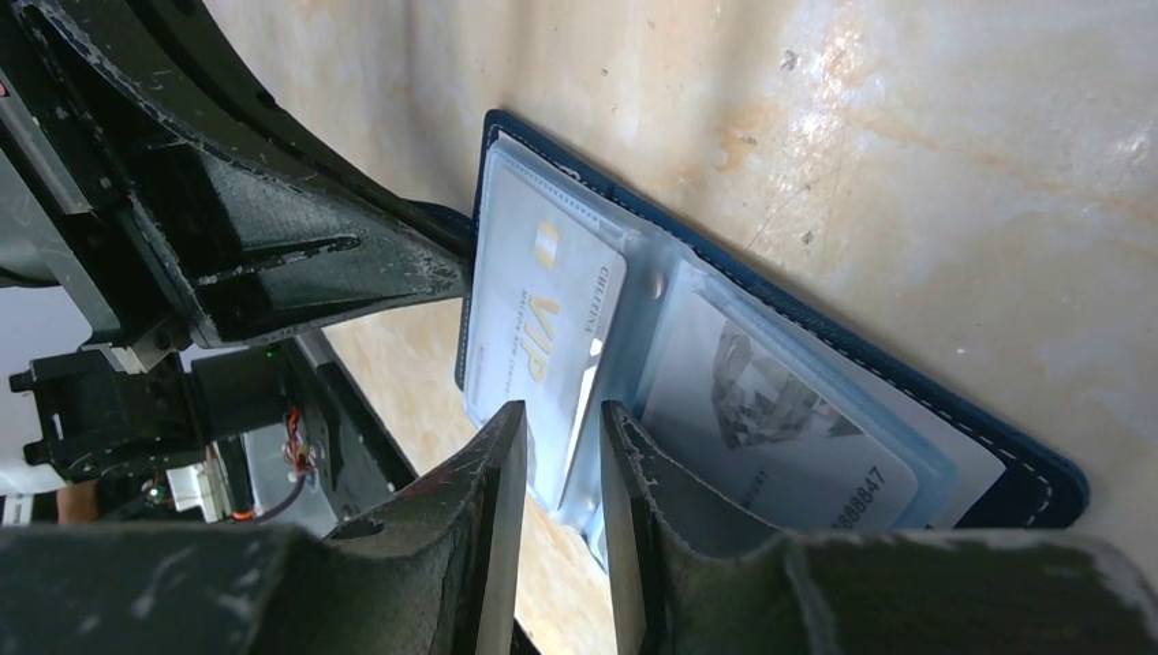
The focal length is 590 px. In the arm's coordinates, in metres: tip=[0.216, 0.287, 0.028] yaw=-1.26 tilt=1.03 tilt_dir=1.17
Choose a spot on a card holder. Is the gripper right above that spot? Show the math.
Card holder: at (616, 313)
Where the gripper would land: (571, 410)
Gap right in the picture ≈ 0.015 m
Gap up in the picture ≈ 0.029 m
Picture right, in the arm's axes = (cos(yaw), sin(yaw)) = (cos(-1.26), sin(-1.26)) = (0.306, -0.952)
Picture up, in the arm's axes = (-sin(yaw), cos(yaw)) = (0.952, 0.306)
Move = gap right × picture right + gap up × picture up = 0.015 × (0.306, -0.952) + 0.029 × (0.952, 0.306) = (0.032, -0.005) m
Goal = tip + move = (0.216, 0.287) + (0.032, -0.005) = (0.248, 0.282) m
Distance to move = √(0.032² + (-0.005)²) = 0.032 m
Lined up (within 0.02 m)? 0.032 ≥ 0.02, so no
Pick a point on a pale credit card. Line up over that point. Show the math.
Pale credit card: at (548, 272)
Where the gripper would land: (571, 410)
Gap right in the picture ≈ -0.009 m
Gap up in the picture ≈ 0.034 m
Picture right, in the arm's axes = (cos(yaw), sin(yaw)) = (cos(-1.26), sin(-1.26)) = (0.306, -0.952)
Picture up, in the arm's axes = (-sin(yaw), cos(yaw)) = (0.952, 0.306)
Move = gap right × picture right + gap up × picture up = -0.009 × (0.306, -0.952) + 0.034 × (0.952, 0.306) = (0.030, 0.019) m
Goal = tip + move = (0.216, 0.287) + (0.030, 0.019) = (0.246, 0.306) m
Distance to move = √(0.030² + 0.019²) = 0.036 m
Lined up to begin with (within 0.02 m)? 0.036 ≥ 0.02, so no
